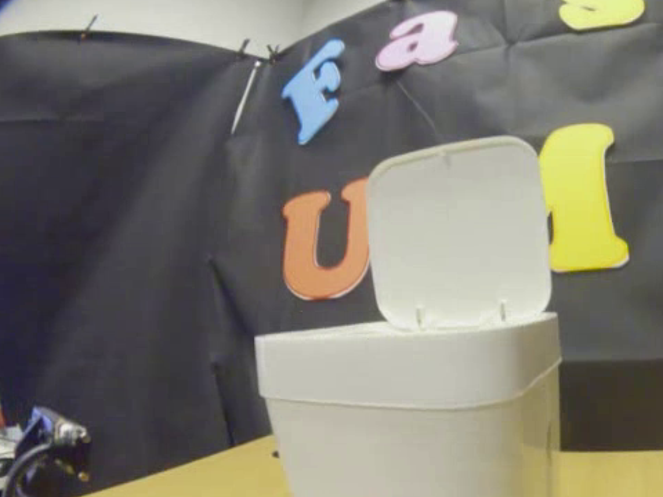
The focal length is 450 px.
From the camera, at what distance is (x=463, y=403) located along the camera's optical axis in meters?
0.218

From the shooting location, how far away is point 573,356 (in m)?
0.608

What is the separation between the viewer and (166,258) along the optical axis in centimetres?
125.9

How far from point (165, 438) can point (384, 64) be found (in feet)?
4.114

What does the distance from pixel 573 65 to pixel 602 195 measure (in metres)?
0.340

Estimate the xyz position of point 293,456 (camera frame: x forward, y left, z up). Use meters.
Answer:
(0.296, 0.040, -0.166)

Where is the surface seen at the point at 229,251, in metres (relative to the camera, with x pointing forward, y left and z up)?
(1.279, 0.303, 0.002)

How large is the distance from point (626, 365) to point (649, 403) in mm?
86

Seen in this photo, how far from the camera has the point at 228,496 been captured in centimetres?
63.3

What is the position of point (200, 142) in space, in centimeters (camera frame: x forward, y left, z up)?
(139.8, 47.0, 40.4)

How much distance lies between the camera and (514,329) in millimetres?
227

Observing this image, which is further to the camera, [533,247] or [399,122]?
[399,122]

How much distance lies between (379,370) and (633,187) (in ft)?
1.997

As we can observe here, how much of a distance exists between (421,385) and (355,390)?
0.046m

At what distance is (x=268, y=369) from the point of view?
0.308 meters

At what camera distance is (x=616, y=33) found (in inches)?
26.59

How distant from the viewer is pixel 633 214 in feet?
1.932

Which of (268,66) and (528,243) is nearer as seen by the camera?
(528,243)

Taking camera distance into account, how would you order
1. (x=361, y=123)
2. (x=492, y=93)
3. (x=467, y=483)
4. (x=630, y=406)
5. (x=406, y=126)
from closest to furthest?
(x=467, y=483)
(x=630, y=406)
(x=492, y=93)
(x=406, y=126)
(x=361, y=123)

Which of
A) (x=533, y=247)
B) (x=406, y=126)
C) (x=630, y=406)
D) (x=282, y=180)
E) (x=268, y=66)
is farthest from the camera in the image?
(x=268, y=66)

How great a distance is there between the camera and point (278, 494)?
621 millimetres

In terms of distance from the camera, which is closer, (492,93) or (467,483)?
(467,483)

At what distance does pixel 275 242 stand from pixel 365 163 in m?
0.333
